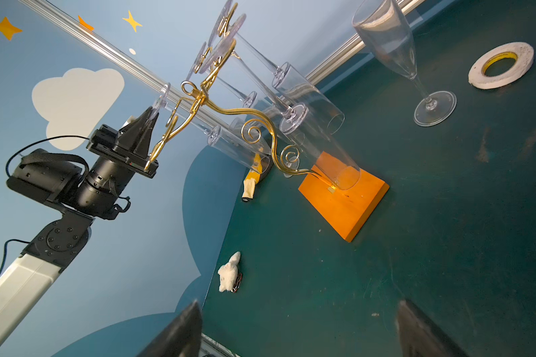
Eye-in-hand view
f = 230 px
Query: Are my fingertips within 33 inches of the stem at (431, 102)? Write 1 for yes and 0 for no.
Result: 1
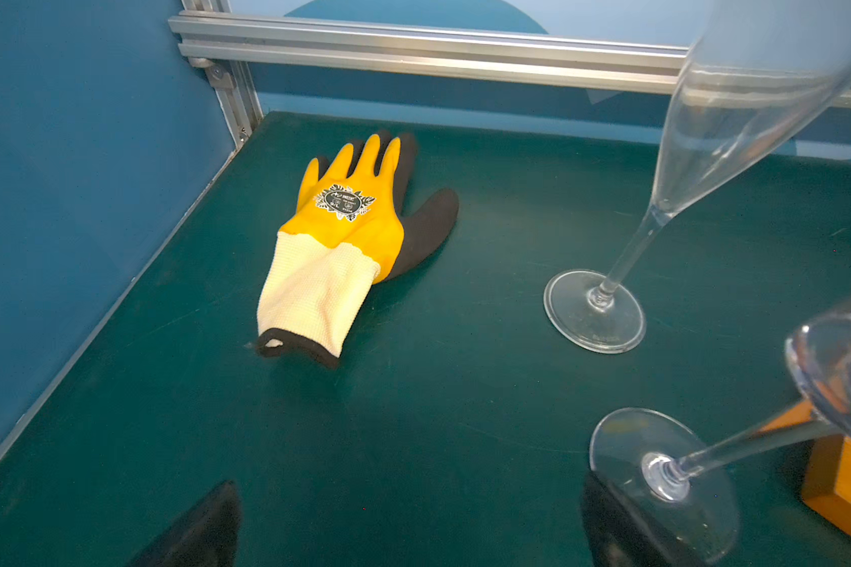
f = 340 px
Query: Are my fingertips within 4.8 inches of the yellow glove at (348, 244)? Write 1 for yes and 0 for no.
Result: 0
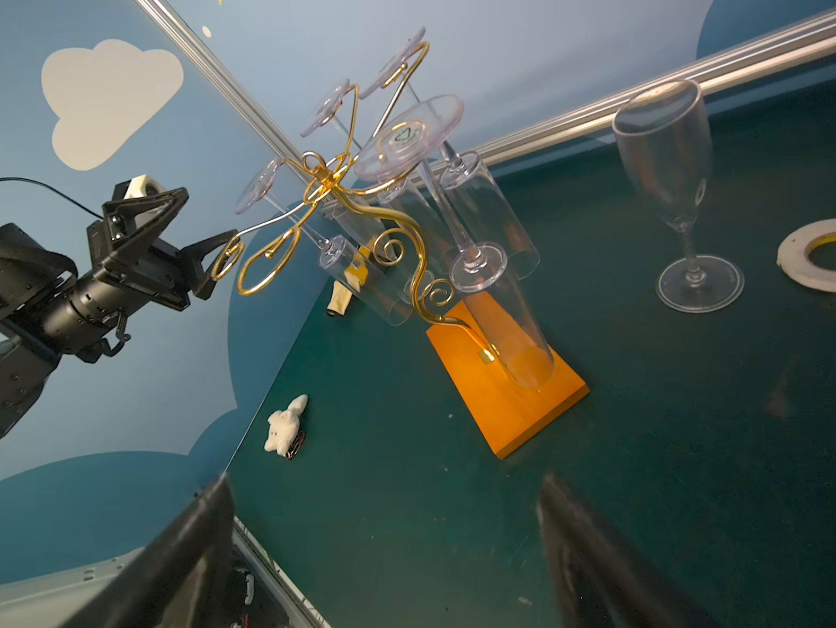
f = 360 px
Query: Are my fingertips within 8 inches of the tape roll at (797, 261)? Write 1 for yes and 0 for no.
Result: 0
